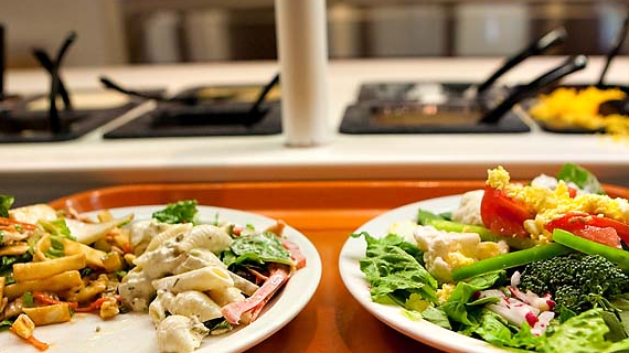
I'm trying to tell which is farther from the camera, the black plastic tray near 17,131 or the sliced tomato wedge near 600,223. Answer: Checking the black plastic tray near 17,131 against the sliced tomato wedge near 600,223, the farther from the camera turns out to be the black plastic tray.
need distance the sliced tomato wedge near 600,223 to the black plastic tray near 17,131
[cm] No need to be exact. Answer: The estimated distance from the black plastic tray near 17,131 to the sliced tomato wedge near 600,223 is 66cm.
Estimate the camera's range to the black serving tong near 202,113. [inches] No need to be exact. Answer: Along the camera's viewing axis, the black serving tong near 202,113 is 37in out.
